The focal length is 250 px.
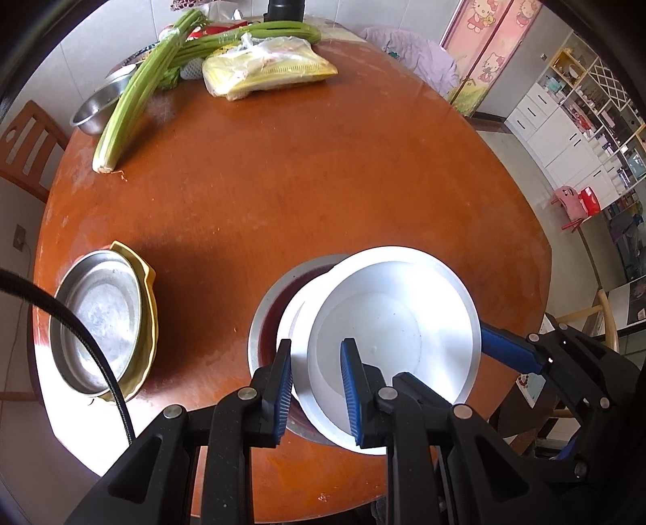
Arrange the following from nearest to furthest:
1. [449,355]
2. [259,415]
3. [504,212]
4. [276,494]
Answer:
[259,415] < [449,355] < [276,494] < [504,212]

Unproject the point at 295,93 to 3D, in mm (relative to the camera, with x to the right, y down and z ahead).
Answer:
(-41, -308, 318)

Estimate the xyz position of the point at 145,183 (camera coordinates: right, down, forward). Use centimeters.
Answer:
(-22.1, -12.5, 23.8)

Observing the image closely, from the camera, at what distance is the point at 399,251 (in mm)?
121

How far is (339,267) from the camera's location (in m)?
0.114

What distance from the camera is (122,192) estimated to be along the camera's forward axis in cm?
23.0

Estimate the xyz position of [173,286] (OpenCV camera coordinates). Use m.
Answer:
(-0.141, 0.004, 0.208)

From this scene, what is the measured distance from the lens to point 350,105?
1.059 feet

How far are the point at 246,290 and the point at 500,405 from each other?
1.059 ft

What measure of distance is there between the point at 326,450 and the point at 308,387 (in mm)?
129

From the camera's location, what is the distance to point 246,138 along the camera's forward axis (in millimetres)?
273

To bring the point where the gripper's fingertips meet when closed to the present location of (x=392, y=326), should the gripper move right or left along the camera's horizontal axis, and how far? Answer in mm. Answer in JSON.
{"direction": "right", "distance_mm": 46}

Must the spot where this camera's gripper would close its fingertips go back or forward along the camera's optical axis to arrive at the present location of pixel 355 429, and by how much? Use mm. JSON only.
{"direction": "back", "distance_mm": 59}

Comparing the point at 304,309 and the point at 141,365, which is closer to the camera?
the point at 304,309

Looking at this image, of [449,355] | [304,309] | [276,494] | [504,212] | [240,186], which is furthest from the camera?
[504,212]

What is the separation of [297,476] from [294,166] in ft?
1.061

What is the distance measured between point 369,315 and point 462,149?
0.379 m

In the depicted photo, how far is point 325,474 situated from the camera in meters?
0.174

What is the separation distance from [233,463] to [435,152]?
16.29 inches

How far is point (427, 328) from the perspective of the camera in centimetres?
14.7

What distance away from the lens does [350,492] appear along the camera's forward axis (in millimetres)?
170

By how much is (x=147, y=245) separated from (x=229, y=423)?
0.235 m

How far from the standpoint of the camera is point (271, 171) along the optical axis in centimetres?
26.1

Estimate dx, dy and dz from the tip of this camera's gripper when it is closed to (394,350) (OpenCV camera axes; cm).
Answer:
(4.8, 0.9, 2.0)

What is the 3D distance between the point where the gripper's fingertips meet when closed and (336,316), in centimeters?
2.4

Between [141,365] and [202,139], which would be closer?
[141,365]

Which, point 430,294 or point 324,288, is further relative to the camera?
point 430,294
